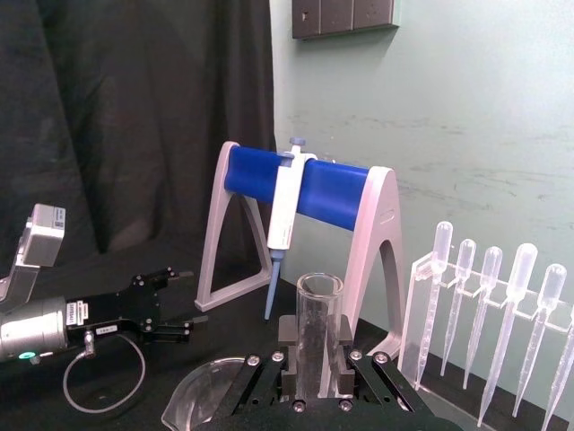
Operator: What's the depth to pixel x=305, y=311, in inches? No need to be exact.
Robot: About 6 inches.
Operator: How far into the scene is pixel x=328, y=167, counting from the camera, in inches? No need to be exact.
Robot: 16 inches or so.
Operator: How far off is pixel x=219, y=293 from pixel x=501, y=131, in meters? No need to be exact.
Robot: I get 0.58 meters.
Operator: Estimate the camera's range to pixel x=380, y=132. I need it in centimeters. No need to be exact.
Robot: 80 centimeters, roughly.
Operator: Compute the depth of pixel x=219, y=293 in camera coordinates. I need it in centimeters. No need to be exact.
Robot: 64 centimeters, roughly.
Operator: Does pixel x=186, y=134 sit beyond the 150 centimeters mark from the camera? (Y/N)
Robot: N.
